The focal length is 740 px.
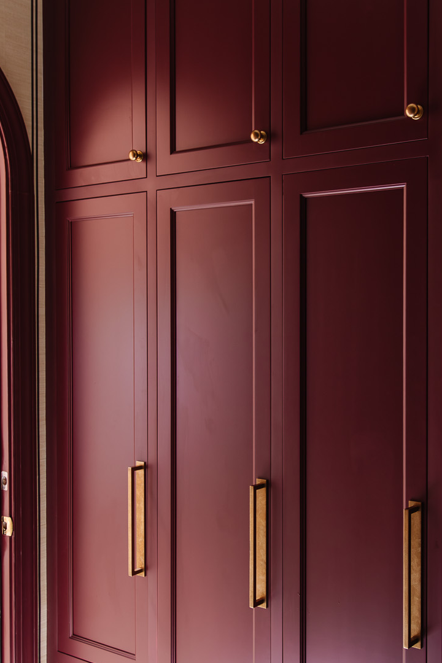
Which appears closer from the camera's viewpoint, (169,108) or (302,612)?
(302,612)

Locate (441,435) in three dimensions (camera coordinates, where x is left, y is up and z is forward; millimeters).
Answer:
(-454, -214, 1484)

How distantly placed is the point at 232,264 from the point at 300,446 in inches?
19.3

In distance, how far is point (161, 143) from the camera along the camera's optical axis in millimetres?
2046

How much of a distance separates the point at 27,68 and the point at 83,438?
117cm

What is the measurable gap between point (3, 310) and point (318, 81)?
3.95 ft

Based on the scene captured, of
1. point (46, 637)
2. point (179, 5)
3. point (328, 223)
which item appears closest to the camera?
point (328, 223)

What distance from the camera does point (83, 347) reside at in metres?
2.30

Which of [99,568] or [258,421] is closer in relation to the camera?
[258,421]

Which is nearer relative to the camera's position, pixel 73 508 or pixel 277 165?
pixel 277 165

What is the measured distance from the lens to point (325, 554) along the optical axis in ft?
5.51

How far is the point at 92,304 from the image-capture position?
7.43 feet

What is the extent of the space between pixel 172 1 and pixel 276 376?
41.1 inches

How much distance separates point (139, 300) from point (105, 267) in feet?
0.61

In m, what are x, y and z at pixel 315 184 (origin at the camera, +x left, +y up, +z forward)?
(-0.22, 0.34, 1.70)

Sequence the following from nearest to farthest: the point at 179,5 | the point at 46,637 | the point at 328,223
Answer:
the point at 328,223, the point at 179,5, the point at 46,637

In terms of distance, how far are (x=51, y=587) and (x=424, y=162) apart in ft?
5.72

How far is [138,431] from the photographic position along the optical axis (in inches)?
83.1

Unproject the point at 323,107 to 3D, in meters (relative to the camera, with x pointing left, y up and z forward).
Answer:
(-0.24, 0.51, 1.69)

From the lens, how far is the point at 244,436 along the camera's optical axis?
1.84 metres

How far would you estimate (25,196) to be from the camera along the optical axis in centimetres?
237

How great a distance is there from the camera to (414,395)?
1.53 metres

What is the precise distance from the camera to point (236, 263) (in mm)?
1868
